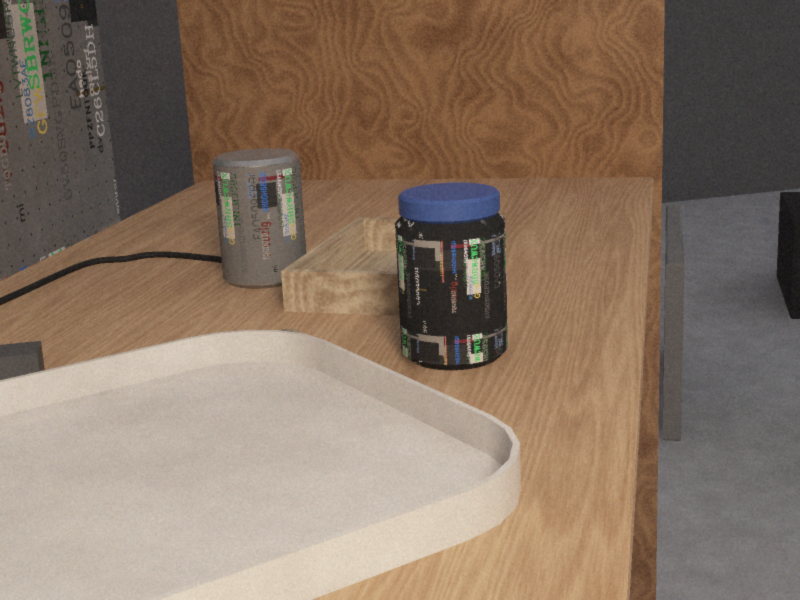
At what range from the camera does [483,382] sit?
0.754 m

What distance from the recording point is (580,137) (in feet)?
4.640

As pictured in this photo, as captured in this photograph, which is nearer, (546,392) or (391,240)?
(546,392)

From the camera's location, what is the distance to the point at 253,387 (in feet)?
2.481

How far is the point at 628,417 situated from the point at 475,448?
101mm

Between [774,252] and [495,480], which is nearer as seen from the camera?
[495,480]

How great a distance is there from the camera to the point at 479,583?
0.511 metres

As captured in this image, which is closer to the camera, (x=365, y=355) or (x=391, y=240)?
(x=365, y=355)

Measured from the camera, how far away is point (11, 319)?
94.7 centimetres

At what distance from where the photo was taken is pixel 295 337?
0.790 m

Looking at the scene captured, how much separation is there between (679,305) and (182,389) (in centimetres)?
173.7

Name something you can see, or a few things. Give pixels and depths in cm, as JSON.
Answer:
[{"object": "can", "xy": [259, 215], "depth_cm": 98.0}]

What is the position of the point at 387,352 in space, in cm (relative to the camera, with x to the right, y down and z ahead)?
(-0.9, 3.7, 82.1)

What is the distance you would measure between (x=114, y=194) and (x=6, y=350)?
0.810 metres

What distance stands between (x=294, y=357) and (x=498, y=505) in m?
0.269

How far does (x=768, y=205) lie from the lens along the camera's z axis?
4587 millimetres

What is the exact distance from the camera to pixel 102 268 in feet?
3.602

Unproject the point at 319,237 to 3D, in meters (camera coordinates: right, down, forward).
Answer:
(-0.081, -0.063, 1.180)
